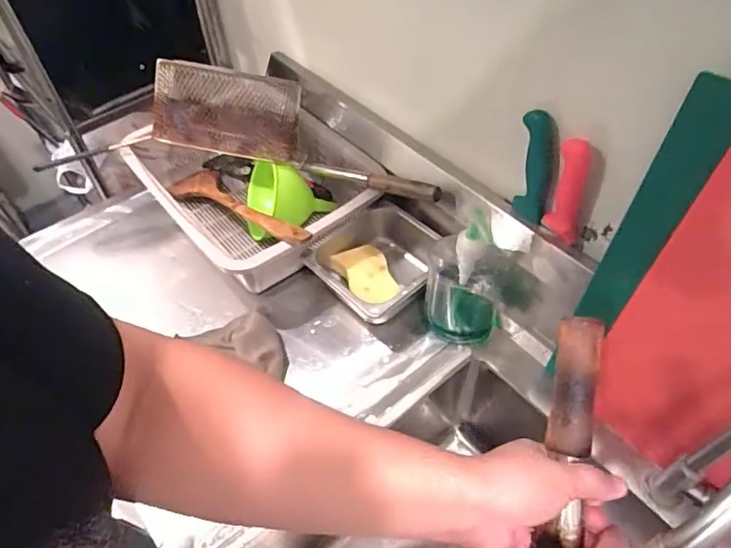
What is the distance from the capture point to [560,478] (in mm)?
370

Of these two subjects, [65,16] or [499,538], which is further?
[65,16]

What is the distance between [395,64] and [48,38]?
0.680 m

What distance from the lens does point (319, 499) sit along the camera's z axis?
1.091ft

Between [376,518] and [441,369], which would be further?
[441,369]

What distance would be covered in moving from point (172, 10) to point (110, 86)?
0.238 meters

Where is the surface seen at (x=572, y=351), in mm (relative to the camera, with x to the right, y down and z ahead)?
(173, 65, 428)

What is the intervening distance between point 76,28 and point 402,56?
624mm

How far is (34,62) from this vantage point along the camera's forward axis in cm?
85.1

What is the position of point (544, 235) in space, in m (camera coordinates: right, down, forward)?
(0.219, -0.047, 0.626)

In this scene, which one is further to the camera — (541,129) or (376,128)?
(376,128)

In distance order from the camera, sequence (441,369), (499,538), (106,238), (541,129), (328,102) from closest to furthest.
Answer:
(499,538) → (541,129) → (441,369) → (328,102) → (106,238)

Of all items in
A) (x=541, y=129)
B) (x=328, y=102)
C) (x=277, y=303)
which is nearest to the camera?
(x=541, y=129)

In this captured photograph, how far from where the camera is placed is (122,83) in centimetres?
106.2

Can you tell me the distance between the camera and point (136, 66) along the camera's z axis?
40.37 inches

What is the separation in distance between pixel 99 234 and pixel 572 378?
32.73 inches

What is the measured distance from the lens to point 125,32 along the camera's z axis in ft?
3.169

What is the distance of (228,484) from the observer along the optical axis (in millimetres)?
317

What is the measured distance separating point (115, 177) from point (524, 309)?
1146 millimetres

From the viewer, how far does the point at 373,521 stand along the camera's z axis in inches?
13.58

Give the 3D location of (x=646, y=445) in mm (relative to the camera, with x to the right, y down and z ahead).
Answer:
(307, 188, 561)

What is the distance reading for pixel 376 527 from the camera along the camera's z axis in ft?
1.143

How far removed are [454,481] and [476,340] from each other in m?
0.352
